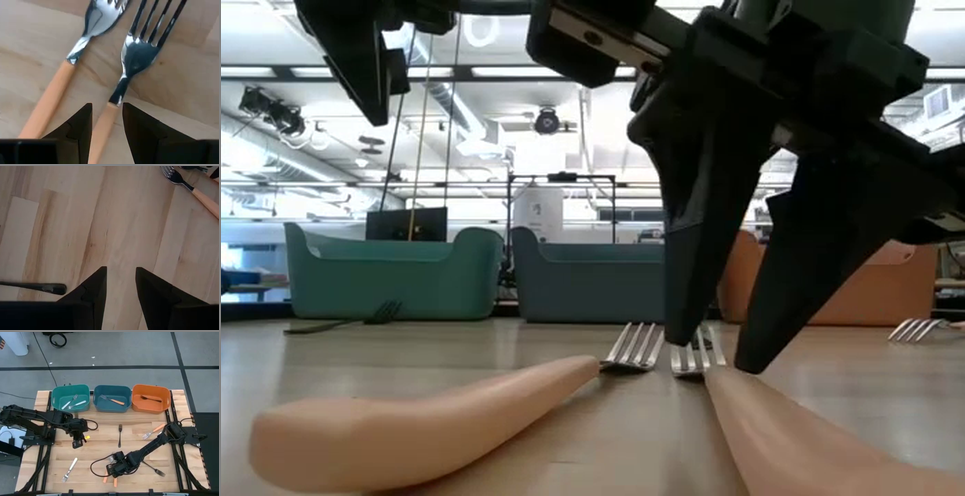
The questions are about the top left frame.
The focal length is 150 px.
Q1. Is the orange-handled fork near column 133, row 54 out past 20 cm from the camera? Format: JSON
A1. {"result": false}

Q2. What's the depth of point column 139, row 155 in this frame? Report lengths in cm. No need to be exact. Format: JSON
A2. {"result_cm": 8}

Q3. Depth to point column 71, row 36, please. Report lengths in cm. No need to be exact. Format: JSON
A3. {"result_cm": 11}

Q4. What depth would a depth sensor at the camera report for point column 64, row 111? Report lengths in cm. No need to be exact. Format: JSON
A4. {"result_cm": 13}

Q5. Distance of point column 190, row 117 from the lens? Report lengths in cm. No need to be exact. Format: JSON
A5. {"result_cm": 11}

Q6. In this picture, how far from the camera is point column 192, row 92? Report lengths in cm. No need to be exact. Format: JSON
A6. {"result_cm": 10}

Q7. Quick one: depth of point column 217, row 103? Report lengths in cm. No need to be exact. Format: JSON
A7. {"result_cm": 10}

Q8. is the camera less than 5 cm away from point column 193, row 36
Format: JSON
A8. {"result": false}

